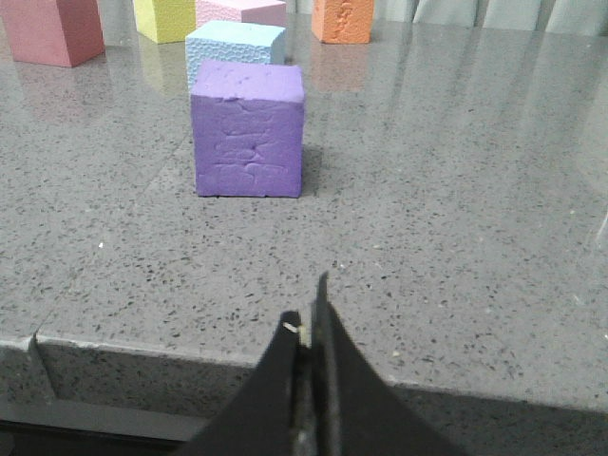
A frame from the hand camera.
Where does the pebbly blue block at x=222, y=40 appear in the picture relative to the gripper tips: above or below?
above
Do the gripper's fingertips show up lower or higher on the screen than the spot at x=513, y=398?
higher
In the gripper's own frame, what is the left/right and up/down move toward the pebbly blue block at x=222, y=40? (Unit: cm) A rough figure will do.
left by 6 cm; up by 7 cm
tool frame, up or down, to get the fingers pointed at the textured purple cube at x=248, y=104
up
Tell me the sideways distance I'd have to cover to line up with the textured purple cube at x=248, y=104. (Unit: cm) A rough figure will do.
left by 3 cm
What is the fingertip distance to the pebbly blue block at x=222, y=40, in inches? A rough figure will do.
about 10 in
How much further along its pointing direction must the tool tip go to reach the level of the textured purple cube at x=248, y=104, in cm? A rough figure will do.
about 14 cm
